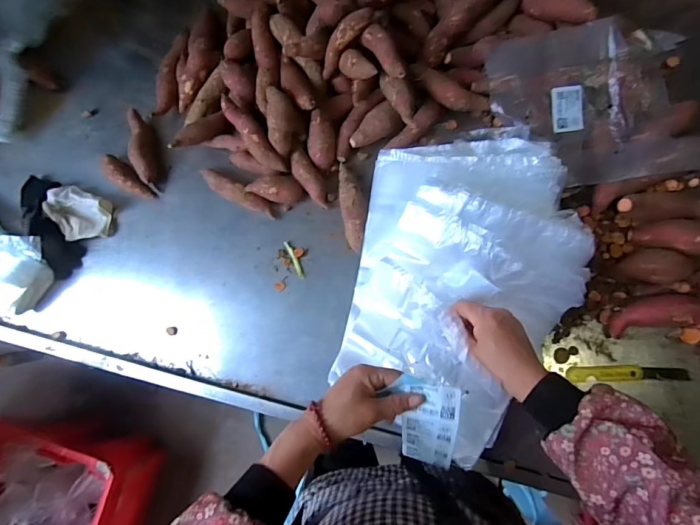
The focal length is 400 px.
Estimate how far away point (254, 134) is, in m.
0.574
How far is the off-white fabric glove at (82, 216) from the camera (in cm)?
63.2
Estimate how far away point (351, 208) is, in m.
0.569
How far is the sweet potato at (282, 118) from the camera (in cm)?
58.1
